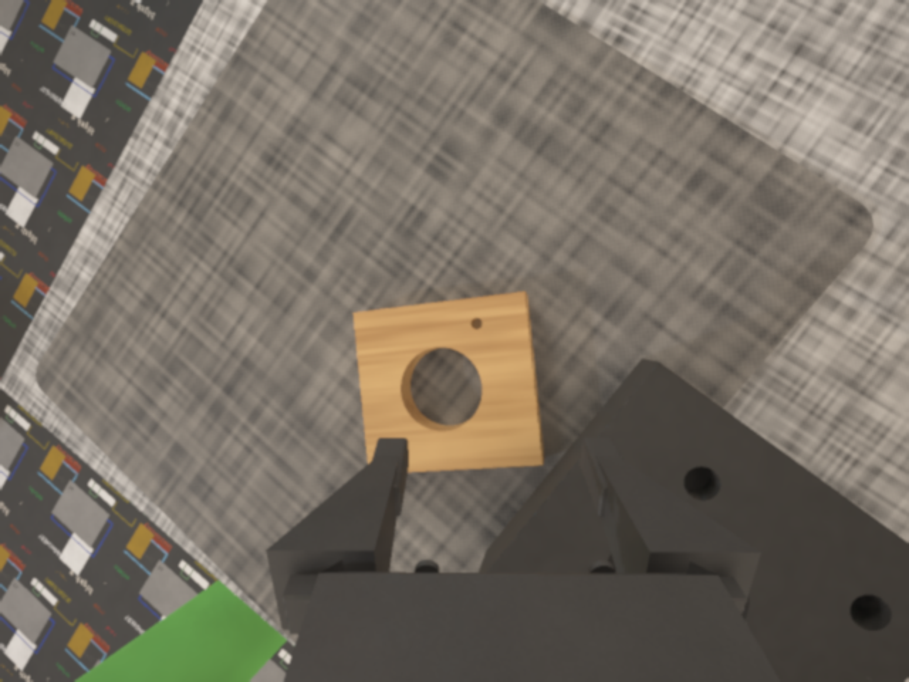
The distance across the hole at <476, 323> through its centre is 0.005 m.
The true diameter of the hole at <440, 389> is 0.036 m.
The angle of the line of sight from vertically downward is 12 degrees.
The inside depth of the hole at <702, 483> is 0.013 m.
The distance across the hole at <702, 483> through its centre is 0.012 m.
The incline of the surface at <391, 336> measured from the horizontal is 0 degrees.
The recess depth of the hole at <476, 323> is 0.006 m.
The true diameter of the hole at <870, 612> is 0.012 m.
